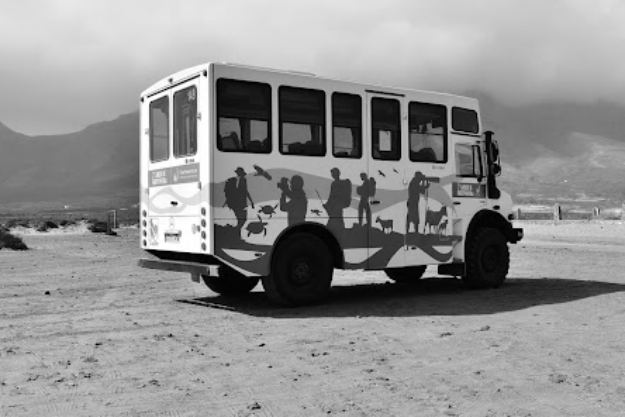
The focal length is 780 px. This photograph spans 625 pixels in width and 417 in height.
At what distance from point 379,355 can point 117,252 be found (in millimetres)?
18924

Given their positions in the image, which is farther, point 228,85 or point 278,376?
point 228,85

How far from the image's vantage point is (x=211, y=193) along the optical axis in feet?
34.8

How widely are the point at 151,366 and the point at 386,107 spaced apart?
6.46m

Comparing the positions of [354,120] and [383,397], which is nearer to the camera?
[383,397]

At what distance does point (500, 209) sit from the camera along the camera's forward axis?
1422cm

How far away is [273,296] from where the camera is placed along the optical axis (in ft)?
37.2

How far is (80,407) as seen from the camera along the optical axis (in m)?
5.86

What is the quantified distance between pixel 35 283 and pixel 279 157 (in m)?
6.82

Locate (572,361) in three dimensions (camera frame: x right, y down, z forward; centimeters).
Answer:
(245, 144, 742)

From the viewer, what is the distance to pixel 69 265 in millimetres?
20078

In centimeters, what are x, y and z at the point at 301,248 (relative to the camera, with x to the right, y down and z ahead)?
(-16, 59, 1144)

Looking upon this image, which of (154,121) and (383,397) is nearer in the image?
(383,397)

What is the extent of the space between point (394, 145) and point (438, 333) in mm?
4159

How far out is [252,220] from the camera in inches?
430

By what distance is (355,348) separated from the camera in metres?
8.22

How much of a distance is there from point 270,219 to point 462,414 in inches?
229

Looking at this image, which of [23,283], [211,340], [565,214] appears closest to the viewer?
[211,340]

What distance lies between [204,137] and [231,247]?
155 centimetres

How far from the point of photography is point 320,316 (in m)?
10.7

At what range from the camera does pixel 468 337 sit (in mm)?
8818

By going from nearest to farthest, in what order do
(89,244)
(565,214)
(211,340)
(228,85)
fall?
(211,340) → (228,85) → (89,244) → (565,214)

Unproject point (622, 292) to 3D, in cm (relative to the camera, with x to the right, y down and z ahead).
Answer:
(512, 138, 1303)
